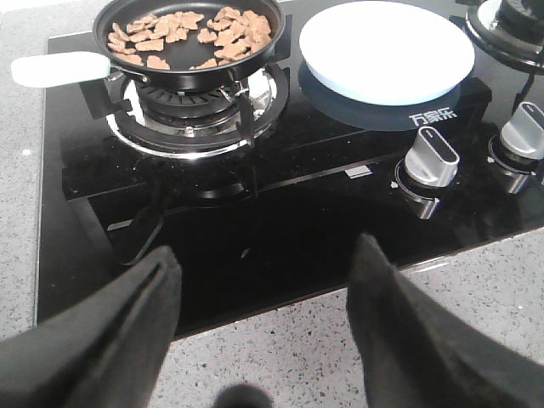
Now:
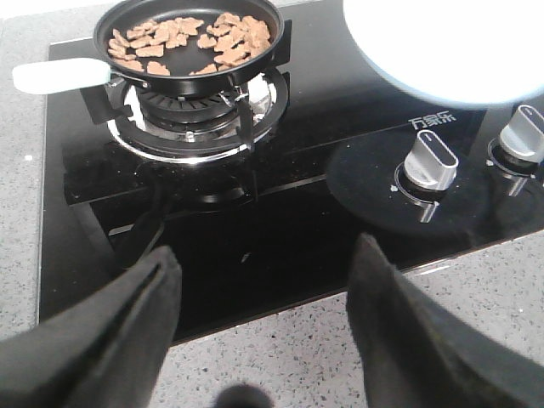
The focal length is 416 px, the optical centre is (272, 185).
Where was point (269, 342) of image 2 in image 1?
[268, 338]
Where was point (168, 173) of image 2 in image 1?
[168, 168]
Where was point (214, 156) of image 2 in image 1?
[214, 152]
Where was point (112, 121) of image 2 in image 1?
[111, 116]
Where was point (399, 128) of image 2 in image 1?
[399, 125]
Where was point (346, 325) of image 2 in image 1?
[345, 322]
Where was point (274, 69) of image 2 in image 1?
[275, 64]
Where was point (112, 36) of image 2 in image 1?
[112, 30]
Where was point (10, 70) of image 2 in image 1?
[9, 63]
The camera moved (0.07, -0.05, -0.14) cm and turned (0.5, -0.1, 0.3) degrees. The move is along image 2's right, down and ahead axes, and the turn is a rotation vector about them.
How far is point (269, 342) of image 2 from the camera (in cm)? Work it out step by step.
Same point in image 1: (268, 338)
Lens distortion: small
Corrected for the turn = (268, 338) rotated by (-0.5, 0.1, -0.3) degrees = (270, 342)
Shift in x = 270 − 269 = 1 px, too small to triangulate
Estimated depth ≈ 27.4 cm
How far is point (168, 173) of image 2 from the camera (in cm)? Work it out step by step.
Same point in image 1: (168, 168)
Lens distortion: small
Corrected for the turn = (168, 168) rotated by (-0.5, 0.1, -0.3) degrees = (169, 172)
Shift in x = 169 − 168 = 1 px, too small to triangulate
Estimated depth ≈ 36.8 cm
